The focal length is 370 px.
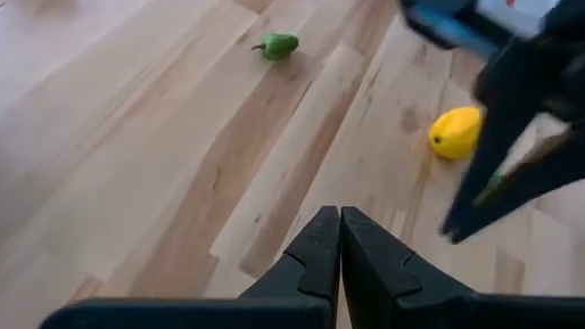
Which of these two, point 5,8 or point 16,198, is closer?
point 16,198

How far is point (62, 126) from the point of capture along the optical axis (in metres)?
0.277

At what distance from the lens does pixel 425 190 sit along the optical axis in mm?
344

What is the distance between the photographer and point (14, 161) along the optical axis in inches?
10.07

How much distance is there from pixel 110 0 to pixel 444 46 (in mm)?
307

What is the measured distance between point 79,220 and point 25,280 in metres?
0.044

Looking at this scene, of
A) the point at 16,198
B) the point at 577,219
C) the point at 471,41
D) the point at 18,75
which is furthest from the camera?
the point at 577,219

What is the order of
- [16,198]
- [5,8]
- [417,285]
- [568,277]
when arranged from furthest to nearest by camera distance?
1. [568,277]
2. [5,8]
3. [16,198]
4. [417,285]

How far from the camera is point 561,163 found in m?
0.147

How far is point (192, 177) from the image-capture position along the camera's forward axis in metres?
0.286

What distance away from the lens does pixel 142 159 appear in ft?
0.925

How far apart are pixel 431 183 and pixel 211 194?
20.8 centimetres

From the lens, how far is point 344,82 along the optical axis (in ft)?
1.266

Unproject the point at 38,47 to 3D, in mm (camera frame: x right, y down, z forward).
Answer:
(-206, -95, 304)

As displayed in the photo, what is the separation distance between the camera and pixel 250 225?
0.280 metres

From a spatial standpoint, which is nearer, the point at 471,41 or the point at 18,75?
the point at 471,41

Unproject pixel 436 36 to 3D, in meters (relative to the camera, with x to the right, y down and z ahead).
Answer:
(0.077, -0.068, 0.192)

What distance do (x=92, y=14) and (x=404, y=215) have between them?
333 millimetres

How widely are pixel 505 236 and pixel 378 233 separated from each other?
32.5cm

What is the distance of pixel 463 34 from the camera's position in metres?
0.175

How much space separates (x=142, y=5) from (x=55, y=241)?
23.6cm

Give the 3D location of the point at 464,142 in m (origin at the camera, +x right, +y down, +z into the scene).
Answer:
(0.163, -0.020, 0.340)
